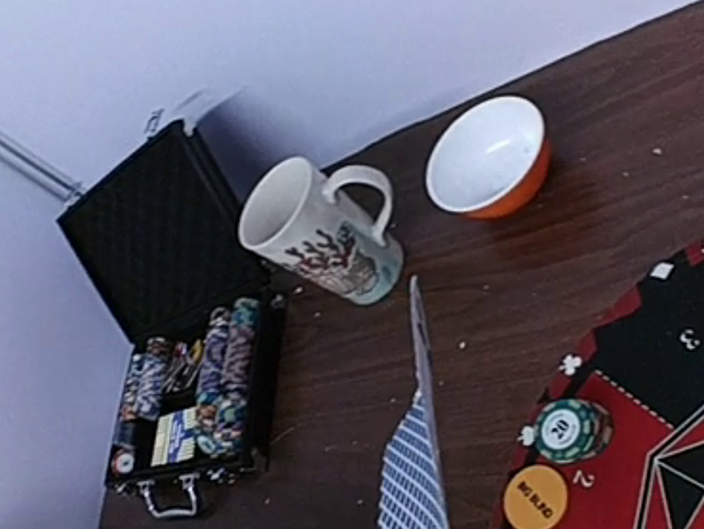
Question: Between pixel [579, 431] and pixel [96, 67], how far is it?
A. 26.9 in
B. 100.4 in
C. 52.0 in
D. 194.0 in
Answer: A

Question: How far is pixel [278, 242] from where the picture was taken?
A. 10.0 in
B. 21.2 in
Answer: B

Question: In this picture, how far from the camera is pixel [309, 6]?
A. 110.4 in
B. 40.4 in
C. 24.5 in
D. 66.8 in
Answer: C

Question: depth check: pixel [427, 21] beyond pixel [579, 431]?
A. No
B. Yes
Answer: B

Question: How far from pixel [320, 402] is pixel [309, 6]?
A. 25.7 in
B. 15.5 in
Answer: B

